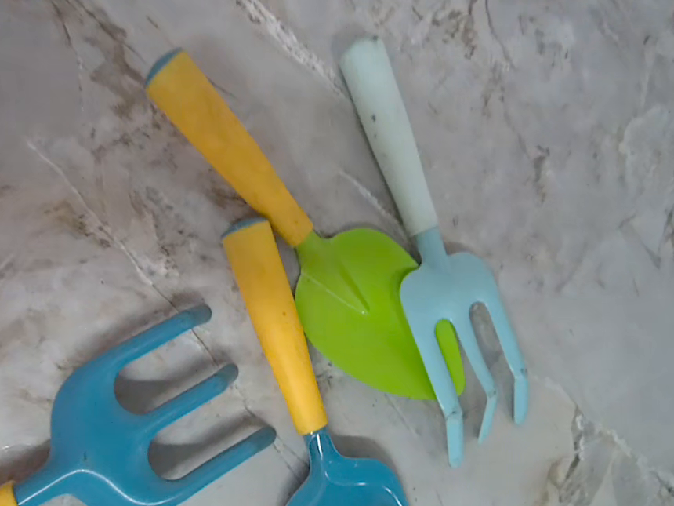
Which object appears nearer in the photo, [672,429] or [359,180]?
[359,180]

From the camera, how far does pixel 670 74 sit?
39.8 cm

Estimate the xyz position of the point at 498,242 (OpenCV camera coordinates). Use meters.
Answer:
(0.094, -0.004, 0.327)

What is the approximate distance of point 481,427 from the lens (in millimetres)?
301

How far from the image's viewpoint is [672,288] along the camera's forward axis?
1.206 feet

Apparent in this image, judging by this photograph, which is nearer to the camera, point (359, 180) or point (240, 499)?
point (240, 499)

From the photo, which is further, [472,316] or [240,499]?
[472,316]

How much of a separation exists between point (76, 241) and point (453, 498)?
236 mm

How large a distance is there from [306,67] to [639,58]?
0.237 metres

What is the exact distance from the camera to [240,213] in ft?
0.908

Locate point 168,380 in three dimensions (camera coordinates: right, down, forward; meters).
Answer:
(-0.084, 0.059, 0.249)

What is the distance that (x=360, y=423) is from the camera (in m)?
0.278

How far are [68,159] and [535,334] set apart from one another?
0.274 metres

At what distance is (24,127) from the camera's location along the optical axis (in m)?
0.247

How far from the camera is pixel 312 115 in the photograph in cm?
30.0

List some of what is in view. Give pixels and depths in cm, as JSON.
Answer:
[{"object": "leaf-shaped spade", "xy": [364, 328], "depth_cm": 28.1}]

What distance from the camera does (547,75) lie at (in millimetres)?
361

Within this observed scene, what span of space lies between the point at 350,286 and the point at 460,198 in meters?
0.089
